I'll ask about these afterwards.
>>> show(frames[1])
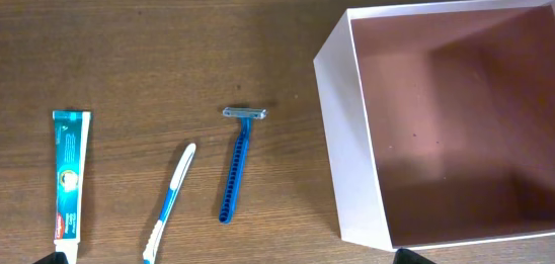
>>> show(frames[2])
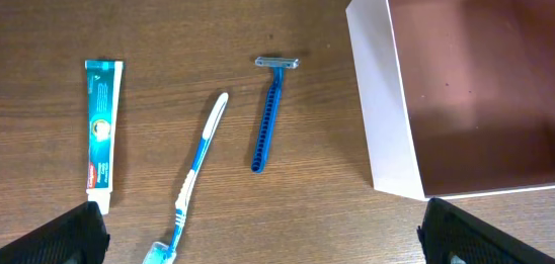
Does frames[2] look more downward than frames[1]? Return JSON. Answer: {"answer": "yes"}
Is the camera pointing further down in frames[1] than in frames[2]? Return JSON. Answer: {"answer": "no"}
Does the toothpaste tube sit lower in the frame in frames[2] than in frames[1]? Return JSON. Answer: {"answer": "no"}
